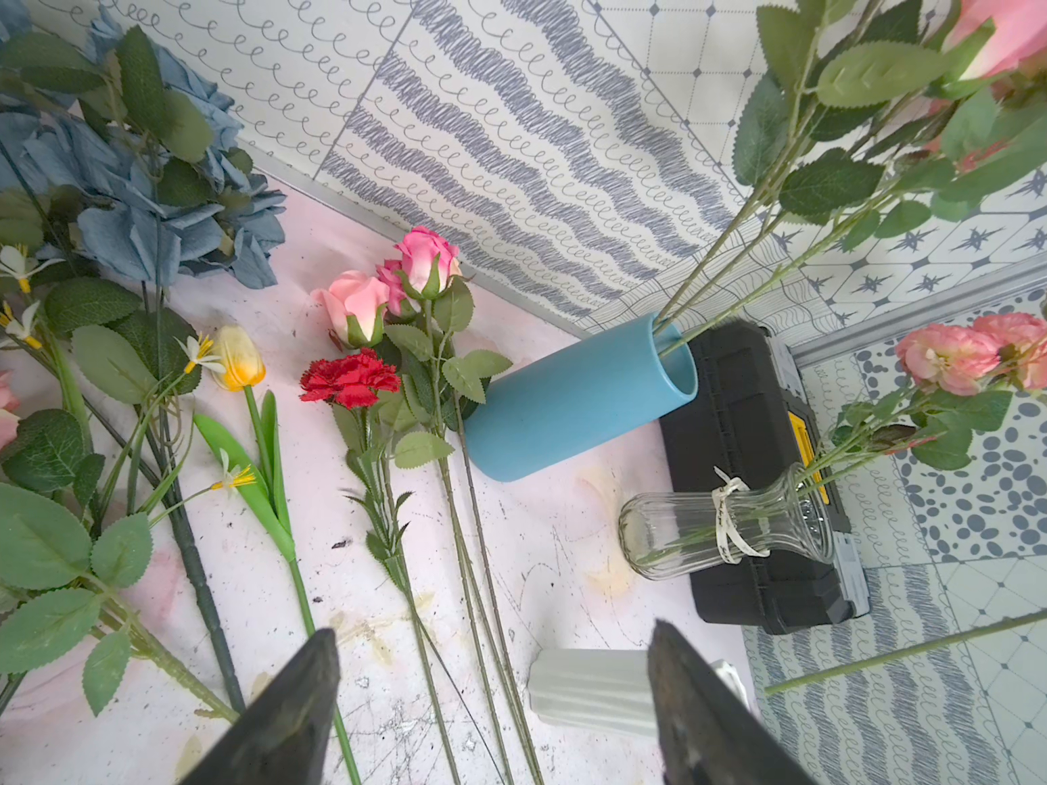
[request] To bring the pink flower @ column 947, row 356 to the middle of the view, should the viewport pan left or right?
[reply] Right.
[request] A crop window is centered on the white vase @ column 587, row 688. To re-center it on the pink flower @ column 947, row 356, which way should it slide, right or left?
[reply] Right.
[request] Which border of the image, left or right, is farther from the red carnation?
[reply] Right.
[request] If someone pokes the left side of the red carnation from the camera's perspective, does it slide closer or farther with respect to the matte blue cylindrical vase @ column 600, row 387?
[reply] Closer.
